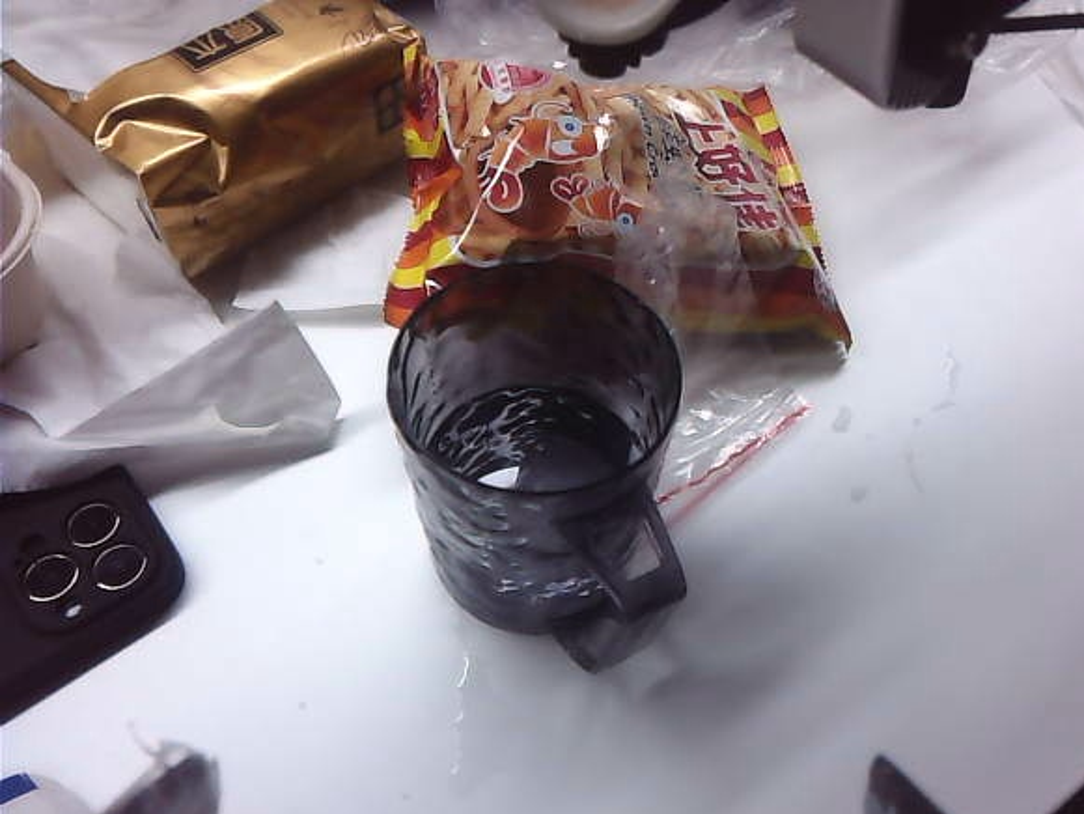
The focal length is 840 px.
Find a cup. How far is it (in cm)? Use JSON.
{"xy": [532, 392], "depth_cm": 27.7}
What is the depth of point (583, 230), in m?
0.286
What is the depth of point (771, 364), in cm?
34.8
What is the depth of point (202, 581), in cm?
28.0
